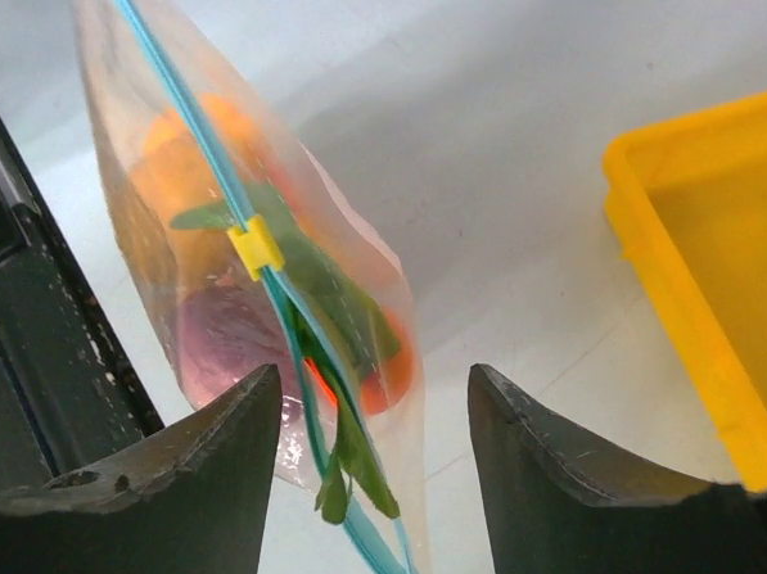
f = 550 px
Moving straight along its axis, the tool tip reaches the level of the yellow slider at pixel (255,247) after 0.019 metres.
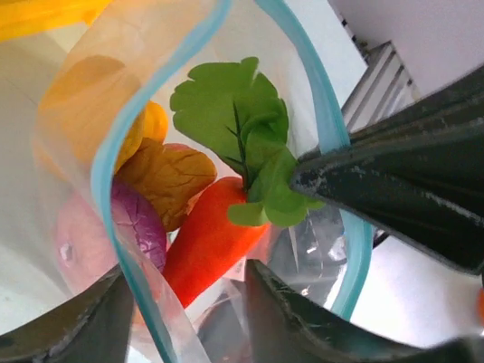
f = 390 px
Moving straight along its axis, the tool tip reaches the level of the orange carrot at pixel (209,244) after 0.040 metres.
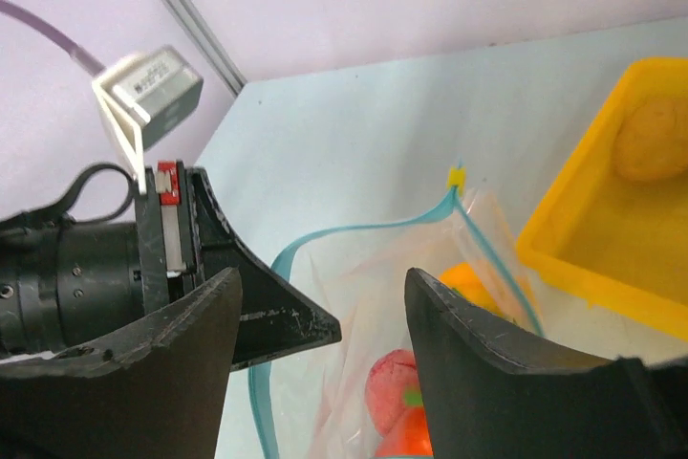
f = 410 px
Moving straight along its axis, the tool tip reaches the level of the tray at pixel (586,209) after 0.183 metres.
